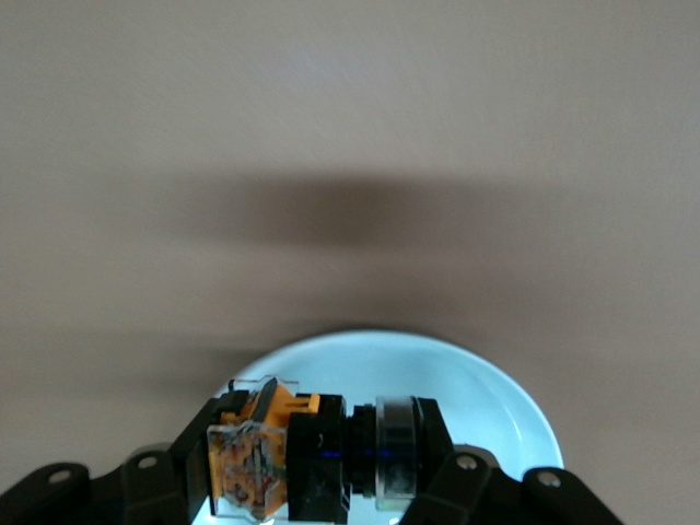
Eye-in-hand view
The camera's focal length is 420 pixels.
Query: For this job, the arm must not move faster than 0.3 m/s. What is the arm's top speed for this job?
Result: 0.3 m/s
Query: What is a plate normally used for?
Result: Holding or serving food
Query: Of the light blue plate at (482,394) and the orange switch at (257,470), which has the smaller depth?
Result: the orange switch
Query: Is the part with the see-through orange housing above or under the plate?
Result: Above
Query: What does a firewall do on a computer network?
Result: Blocks unwanted network traffic
Query: closer one? the spot at (316,171) / the spot at (37,420)
Result: the spot at (316,171)
Query: Compute the depth of the spot at (488,481) in camera coordinates. In centimetres, please. No need to be exact.
Result: 11 centimeters
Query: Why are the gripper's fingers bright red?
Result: They aren't red; they're black.
